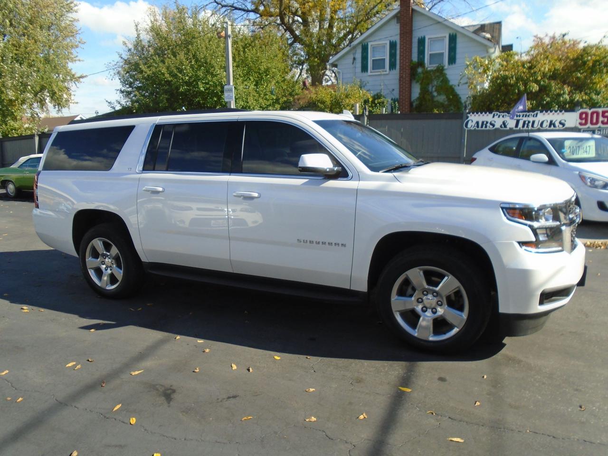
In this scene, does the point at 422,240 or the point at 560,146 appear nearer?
the point at 422,240

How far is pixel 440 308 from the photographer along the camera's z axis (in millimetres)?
4031

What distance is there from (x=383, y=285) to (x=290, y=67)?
33.3m

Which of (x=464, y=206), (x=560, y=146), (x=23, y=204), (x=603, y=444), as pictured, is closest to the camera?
(x=603, y=444)

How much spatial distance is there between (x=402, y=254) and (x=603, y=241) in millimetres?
5673

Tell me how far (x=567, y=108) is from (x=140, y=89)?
17.0 meters

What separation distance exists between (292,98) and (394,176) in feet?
72.3

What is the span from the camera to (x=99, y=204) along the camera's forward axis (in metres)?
5.59

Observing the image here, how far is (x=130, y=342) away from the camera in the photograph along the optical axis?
462 centimetres

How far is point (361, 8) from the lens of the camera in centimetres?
3325

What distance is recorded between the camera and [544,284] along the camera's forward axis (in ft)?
12.2

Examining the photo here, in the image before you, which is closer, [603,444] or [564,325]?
[603,444]

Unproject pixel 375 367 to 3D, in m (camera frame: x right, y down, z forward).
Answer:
(0.54, 1.07, 3.99)

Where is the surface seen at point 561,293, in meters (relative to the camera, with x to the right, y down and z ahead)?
(1.93, 0.49, 3.90)

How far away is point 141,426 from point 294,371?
1.19 m

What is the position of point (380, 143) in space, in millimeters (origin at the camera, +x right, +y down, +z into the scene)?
(740, -823, 5051)

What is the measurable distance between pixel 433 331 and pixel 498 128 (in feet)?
37.9

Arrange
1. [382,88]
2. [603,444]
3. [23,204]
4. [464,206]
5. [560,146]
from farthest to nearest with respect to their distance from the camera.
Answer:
[382,88]
[23,204]
[560,146]
[464,206]
[603,444]

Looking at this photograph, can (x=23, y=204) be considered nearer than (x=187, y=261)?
No

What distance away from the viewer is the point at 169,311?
17.8 feet

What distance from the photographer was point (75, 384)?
151 inches

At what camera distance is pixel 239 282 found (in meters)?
4.91

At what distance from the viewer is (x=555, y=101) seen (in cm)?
1797
